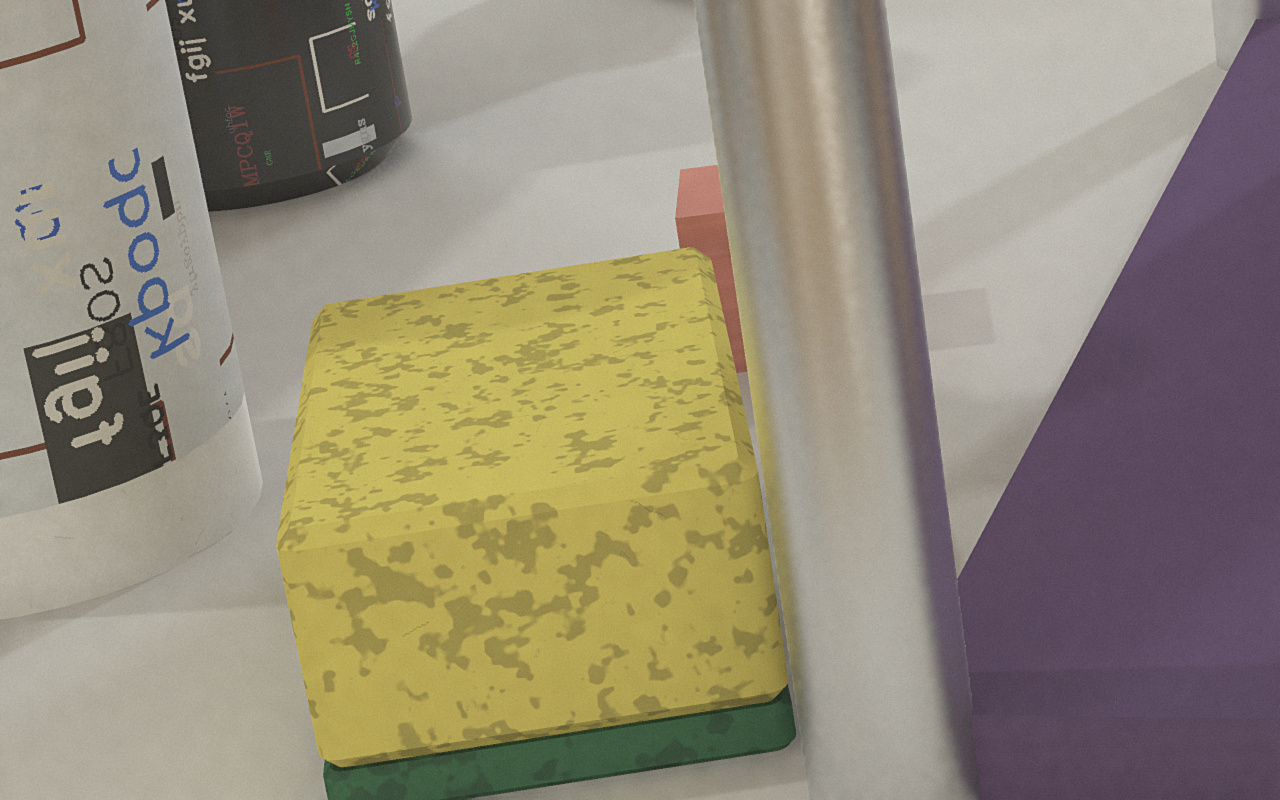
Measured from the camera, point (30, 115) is 42.5 cm away.
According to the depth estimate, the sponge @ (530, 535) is 36.0 cm from the camera.
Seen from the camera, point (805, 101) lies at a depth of 31.8 cm.
